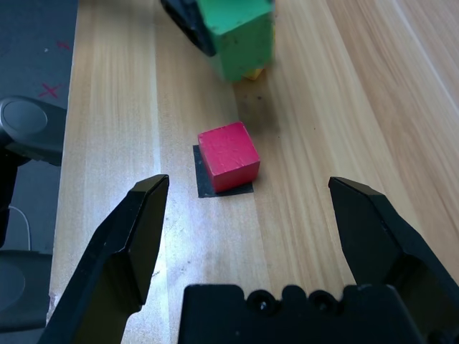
Does the red block at (228, 155) measure less than 70 mm from side to side?
yes
Give the depth of the red block at (228, 155) relative to the camera. (in millimeters) Digits only.
224
Need depth of the green block at (236, 29) from the camera. (in millimeters) Digits only.
167
